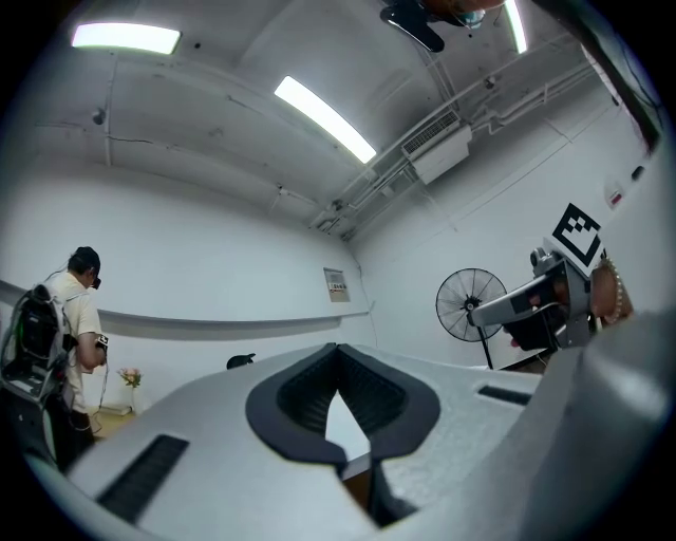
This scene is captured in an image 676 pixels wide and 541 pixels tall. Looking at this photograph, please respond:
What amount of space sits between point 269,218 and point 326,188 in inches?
40.84

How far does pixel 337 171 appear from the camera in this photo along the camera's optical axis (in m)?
2.225

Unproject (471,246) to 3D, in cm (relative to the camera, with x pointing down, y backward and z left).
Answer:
(-31.0, -186.6, -189.3)

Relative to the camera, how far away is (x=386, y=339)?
2588 mm

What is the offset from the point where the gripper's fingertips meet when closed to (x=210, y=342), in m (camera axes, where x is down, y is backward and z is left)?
(0.618, -1.021, 1.158)

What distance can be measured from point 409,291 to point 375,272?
0.747 metres

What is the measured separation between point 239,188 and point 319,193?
1249 mm

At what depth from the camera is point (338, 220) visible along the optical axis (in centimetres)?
290.5

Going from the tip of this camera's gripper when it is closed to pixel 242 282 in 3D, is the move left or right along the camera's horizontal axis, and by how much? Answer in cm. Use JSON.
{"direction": "left", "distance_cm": 102.1}

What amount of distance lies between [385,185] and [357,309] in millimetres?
2186

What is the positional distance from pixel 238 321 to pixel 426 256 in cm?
264.6

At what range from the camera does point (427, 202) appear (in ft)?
7.825

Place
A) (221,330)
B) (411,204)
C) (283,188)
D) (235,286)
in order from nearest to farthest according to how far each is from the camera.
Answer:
(221,330) → (235,286) → (283,188) → (411,204)

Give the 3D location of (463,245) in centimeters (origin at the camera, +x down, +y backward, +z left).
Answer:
(-33.2, -195.2, -180.9)

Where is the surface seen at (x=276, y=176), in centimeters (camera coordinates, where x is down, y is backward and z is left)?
(-128.2, -196.5, 86.8)

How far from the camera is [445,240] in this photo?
214.5 centimetres

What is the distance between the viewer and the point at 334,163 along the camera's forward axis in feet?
6.829

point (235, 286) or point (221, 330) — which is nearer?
point (221, 330)

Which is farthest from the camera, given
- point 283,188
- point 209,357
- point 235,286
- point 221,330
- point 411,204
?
point 411,204

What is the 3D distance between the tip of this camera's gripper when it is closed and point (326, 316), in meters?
2.136

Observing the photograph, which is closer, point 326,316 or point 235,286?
point 235,286

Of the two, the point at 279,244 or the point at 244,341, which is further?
the point at 279,244

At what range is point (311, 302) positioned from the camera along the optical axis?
207.0 cm

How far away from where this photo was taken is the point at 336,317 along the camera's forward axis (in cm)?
236.3

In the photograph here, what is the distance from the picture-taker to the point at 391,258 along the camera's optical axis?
2.769m

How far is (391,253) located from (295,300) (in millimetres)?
1853

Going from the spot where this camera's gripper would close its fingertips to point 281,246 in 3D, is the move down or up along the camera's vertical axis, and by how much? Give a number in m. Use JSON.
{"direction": "up", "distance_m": 0.357}
